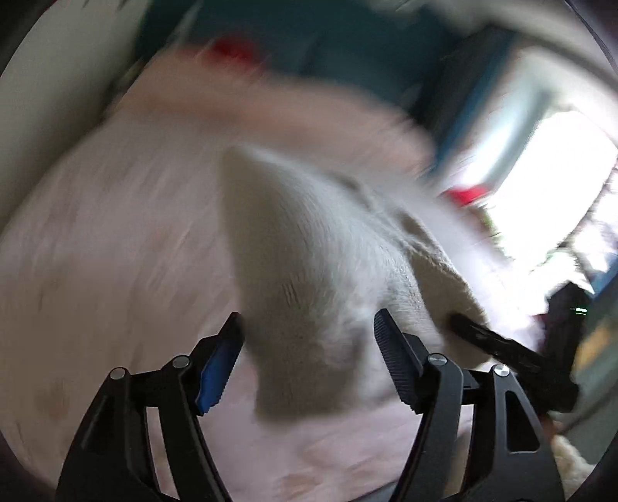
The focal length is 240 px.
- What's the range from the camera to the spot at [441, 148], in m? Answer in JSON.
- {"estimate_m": 1.737}
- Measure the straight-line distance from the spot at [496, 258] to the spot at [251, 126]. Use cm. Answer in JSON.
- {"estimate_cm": 137.0}
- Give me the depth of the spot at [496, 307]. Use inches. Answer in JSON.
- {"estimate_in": 24.8}
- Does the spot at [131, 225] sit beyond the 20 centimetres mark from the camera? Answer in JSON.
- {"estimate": true}
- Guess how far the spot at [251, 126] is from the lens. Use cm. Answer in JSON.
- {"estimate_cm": 78.6}
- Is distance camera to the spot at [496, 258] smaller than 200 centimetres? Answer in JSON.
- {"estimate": true}
